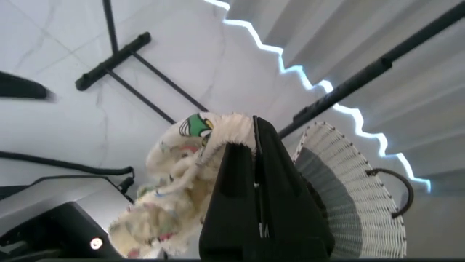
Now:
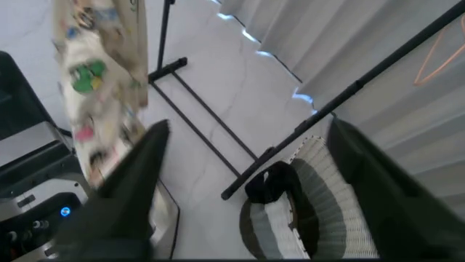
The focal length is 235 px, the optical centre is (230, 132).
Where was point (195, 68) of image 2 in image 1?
[162, 45]
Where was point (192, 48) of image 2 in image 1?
[151, 19]
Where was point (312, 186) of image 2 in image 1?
[316, 174]
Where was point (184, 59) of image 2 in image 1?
[146, 35]
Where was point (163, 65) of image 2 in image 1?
[120, 47]
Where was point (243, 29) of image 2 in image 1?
out of view
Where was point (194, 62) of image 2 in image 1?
[159, 38]
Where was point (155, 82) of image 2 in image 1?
[114, 70]
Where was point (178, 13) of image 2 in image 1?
out of view
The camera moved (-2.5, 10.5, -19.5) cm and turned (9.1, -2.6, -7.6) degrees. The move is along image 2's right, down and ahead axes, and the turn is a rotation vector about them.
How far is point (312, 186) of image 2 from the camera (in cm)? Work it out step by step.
Same point in image 1: (316, 174)
Lens distortion: small
Corrected for the turn = (316, 174) rotated by (-9.1, 2.6, 7.6) degrees = (323, 228)
Shift in y = 228 - 186 = 42 px
Pixels from centre = 228 - 132 = 96 px
Depth = (focal length * move down - pixels from centre * move ahead) / shift = (235 * 10.5 - 96 * (-19.5)) / 42 = (2467.5 - (-1872)) / 42 = 4339.5 / 42 = 103.3 cm
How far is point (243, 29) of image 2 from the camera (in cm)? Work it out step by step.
Same point in image 1: out of view, so can't triangulate
Estimated depth: about 174.1 cm
